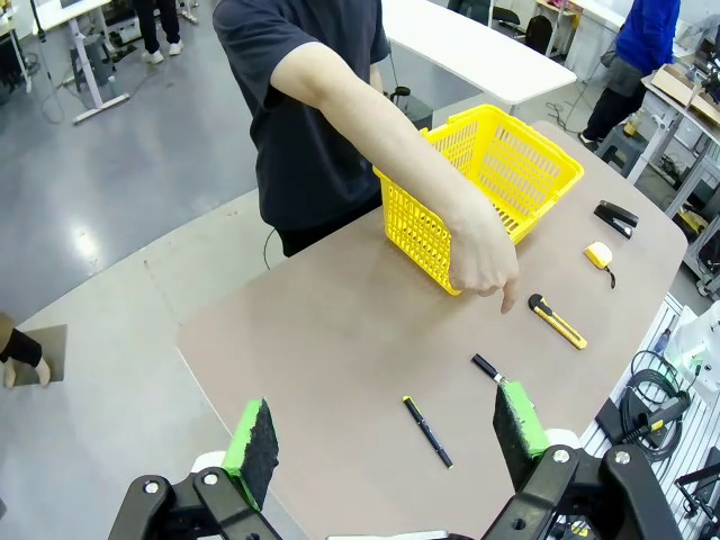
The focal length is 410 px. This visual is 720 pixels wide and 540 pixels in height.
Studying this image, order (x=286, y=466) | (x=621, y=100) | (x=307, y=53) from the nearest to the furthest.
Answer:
1. (x=307, y=53)
2. (x=286, y=466)
3. (x=621, y=100)

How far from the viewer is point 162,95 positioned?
2694 millimetres

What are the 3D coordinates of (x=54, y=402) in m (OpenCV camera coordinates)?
(-1.283, 0.551, 1.320)

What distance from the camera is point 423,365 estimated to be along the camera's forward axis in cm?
65.0

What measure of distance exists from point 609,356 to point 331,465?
0.556 metres

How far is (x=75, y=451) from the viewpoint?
1.224 metres

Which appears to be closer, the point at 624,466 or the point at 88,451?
the point at 624,466

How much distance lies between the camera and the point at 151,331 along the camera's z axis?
1.570 m

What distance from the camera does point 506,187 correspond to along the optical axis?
836 millimetres

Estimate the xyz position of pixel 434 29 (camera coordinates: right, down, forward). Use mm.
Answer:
(329, -1036, 1509)

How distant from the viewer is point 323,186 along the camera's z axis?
2.637ft

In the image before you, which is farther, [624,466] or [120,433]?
[120,433]

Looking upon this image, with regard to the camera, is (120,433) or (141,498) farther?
(120,433)

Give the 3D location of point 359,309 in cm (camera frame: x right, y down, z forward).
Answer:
(0.3, 6.5, 70.2)

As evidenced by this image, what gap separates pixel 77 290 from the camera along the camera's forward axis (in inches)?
64.88

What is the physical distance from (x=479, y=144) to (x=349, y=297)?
436 mm

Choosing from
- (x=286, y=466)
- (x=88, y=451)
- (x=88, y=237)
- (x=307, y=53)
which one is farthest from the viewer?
(x=88, y=237)

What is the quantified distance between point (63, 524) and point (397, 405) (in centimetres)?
148.6

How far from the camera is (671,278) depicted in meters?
0.804

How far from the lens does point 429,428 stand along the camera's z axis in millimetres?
584

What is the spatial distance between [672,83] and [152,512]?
2.510 metres

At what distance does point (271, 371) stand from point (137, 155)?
7.390 feet

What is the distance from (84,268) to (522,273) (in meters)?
1.984
